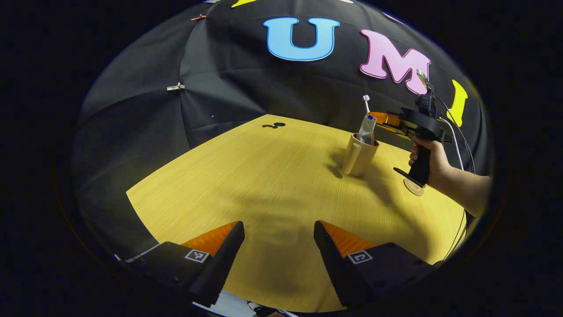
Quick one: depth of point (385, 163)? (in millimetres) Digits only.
382

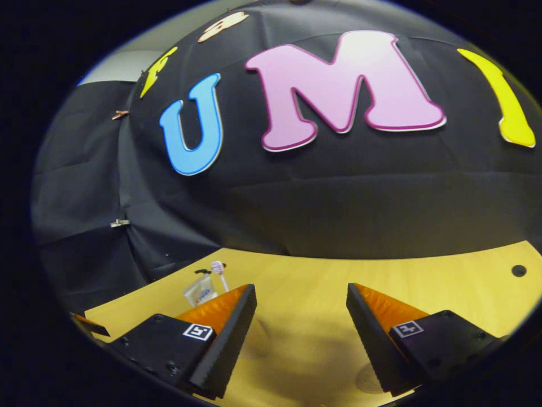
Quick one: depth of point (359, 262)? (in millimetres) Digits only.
398

